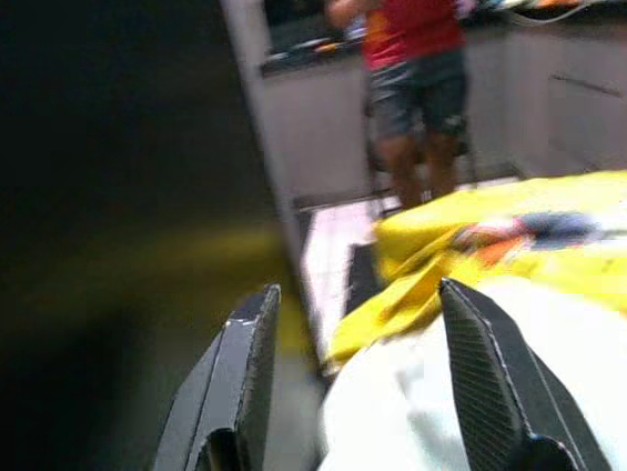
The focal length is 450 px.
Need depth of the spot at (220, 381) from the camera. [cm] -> 7.6 cm
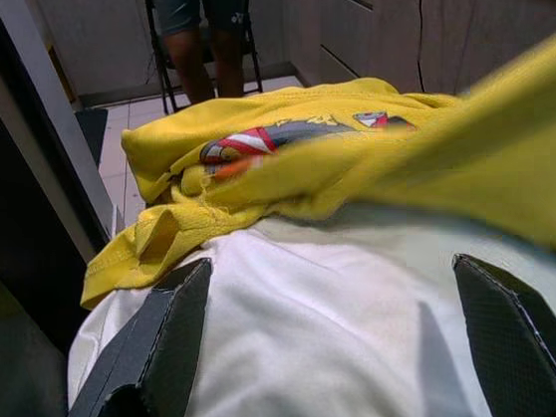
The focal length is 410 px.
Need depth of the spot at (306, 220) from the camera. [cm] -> 17.5 cm
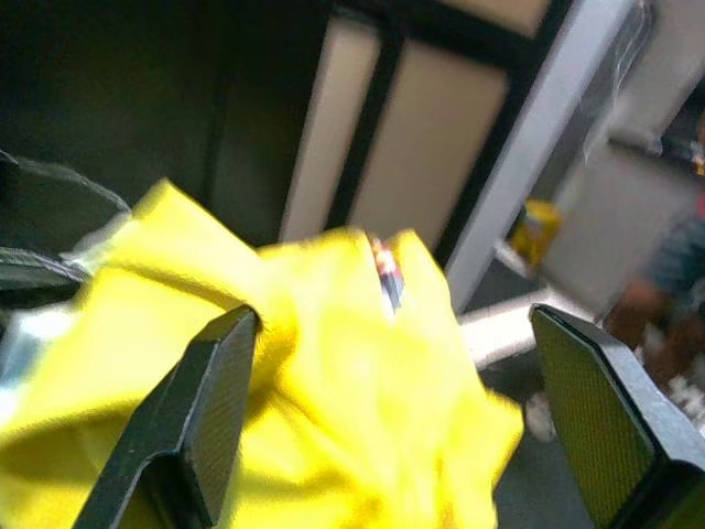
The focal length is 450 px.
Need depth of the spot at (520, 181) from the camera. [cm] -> 112.3 cm
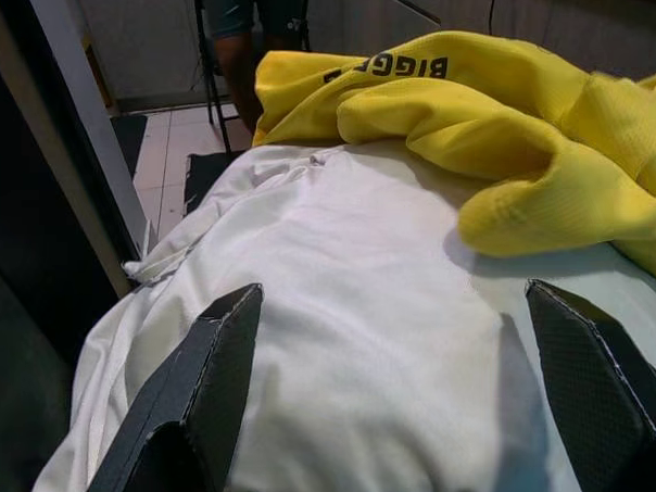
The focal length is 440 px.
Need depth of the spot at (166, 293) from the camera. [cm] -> 16.5 cm
